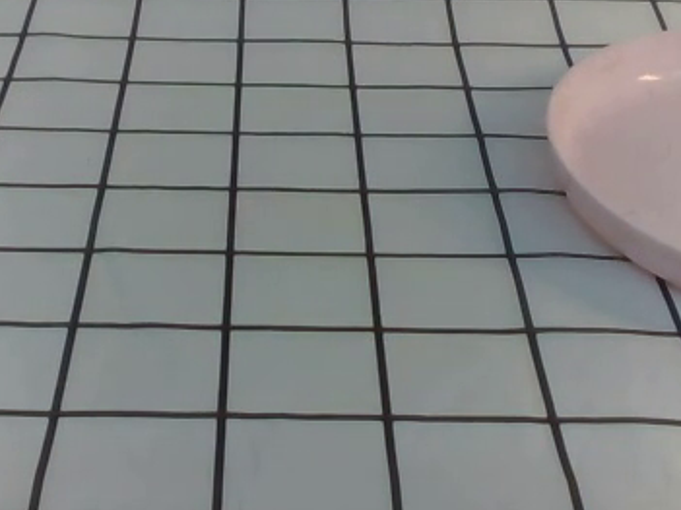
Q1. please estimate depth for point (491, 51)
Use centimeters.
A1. Close to 59.3 cm.

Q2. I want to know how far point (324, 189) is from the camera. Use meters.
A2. It's roughly 0.489 m from the lens.

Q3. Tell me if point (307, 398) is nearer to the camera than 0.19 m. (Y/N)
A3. N.

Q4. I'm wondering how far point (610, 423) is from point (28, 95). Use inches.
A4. Approximately 11.6 in.

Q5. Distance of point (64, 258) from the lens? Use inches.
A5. Its depth is about 17.3 in.

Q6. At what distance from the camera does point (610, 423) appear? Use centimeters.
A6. 39.3 cm.

